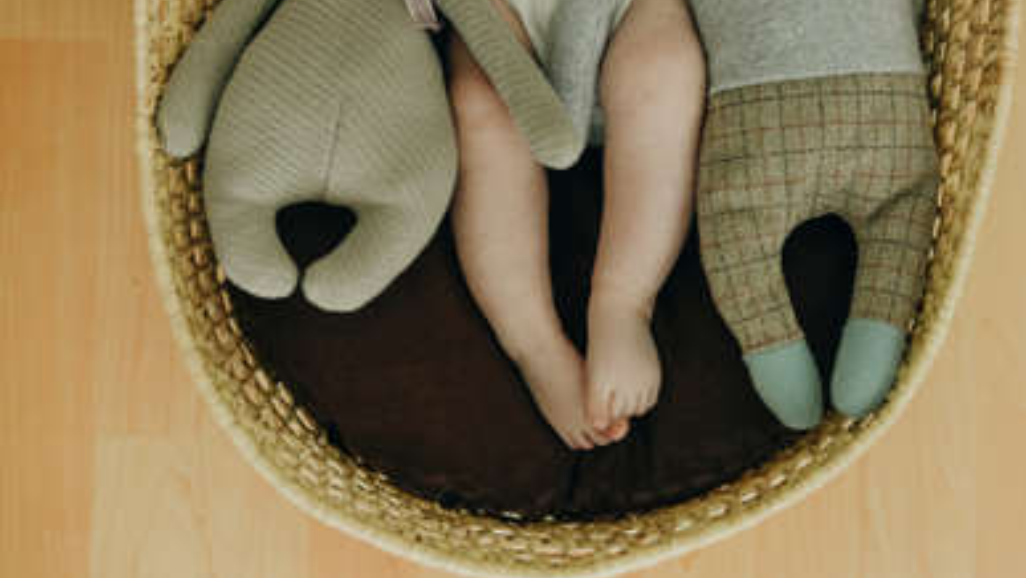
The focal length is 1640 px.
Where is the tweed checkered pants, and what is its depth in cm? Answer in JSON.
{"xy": [809, 181], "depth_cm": 79.5}
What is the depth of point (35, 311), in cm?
97.8
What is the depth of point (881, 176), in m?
0.793
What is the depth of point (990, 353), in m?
0.960
